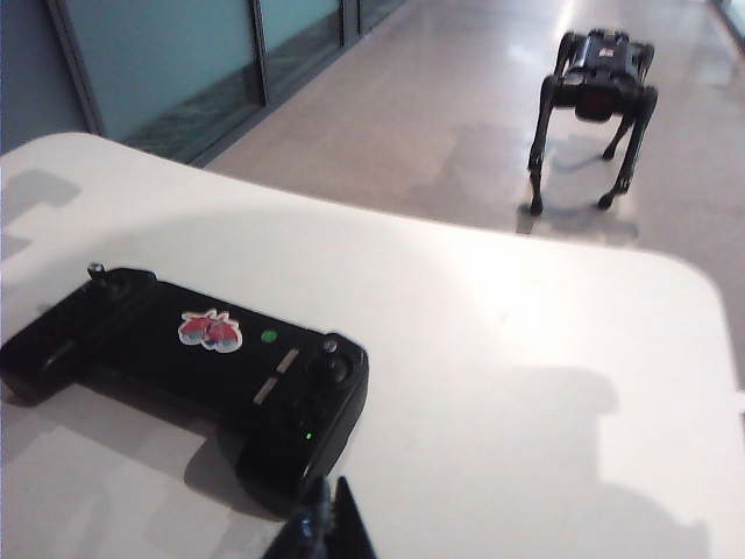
<question>Could you work out how far sideways the hand needs to shift to line up with the reddish sticker located at (215, 331)? Answer in cm. Round it.</question>
<answer>Roughly 10 cm to the left.</answer>
<question>By how much should the gripper move forward to bring its tips level with the reddish sticker located at (215, 331)? Answer in cm. Round it.</question>
<answer>21 cm or so.</answer>
